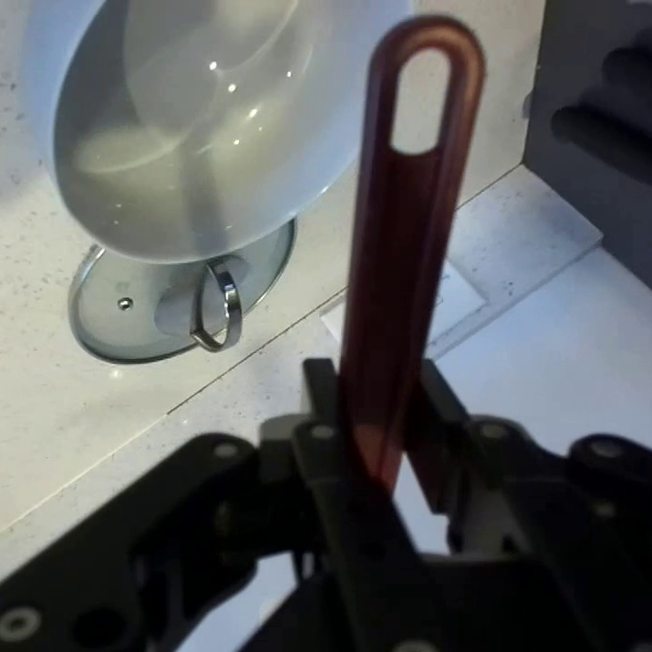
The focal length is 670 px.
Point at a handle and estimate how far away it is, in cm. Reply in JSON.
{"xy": [408, 211], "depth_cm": 12.2}
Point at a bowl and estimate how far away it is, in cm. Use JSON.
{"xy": [203, 164], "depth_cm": 37.3}
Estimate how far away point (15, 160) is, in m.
0.33
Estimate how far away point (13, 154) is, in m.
0.32
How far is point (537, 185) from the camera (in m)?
0.62
